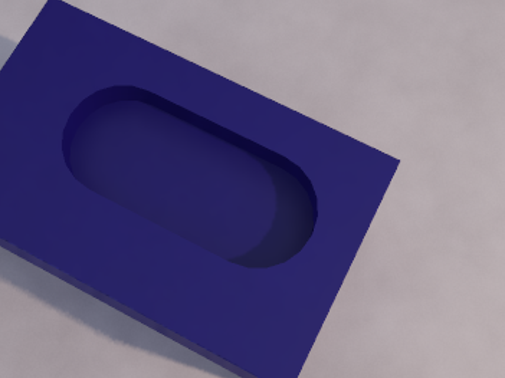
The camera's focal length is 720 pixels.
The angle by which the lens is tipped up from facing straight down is 16 degrees.
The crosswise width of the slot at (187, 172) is 0.05 m.
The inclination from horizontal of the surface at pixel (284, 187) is 0 degrees.
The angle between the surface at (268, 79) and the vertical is 90 degrees.
